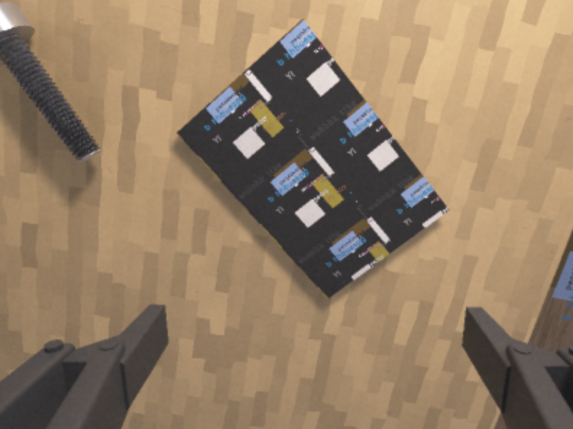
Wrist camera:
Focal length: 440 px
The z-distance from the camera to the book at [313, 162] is 32.5 cm.
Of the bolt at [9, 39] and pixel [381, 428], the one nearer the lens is the bolt at [9, 39].
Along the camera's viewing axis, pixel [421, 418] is 40.2 cm out.
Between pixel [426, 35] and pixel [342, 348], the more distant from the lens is pixel [342, 348].
